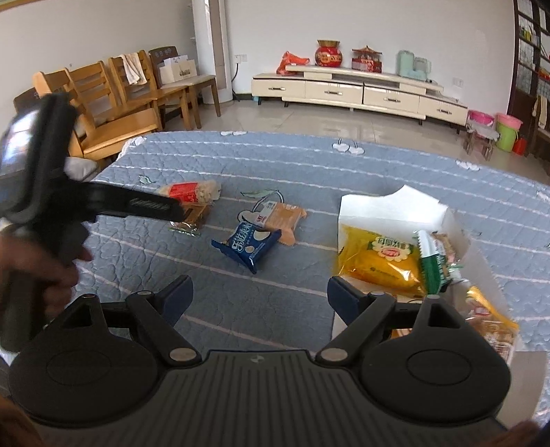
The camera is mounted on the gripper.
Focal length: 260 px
**Farther one, the cream TV cabinet located at (358, 90) or the blue cookie pack located at (248, 245)?**
cream TV cabinet

**Is the brown cracker pack located at (194, 213) less than 20cm out from the lens?**
no

**ok so the green-and-white pack located at (432, 265) and the orange-and-white wafer pack located at (280, 213), which one is further away from the camera in this shot**
orange-and-white wafer pack

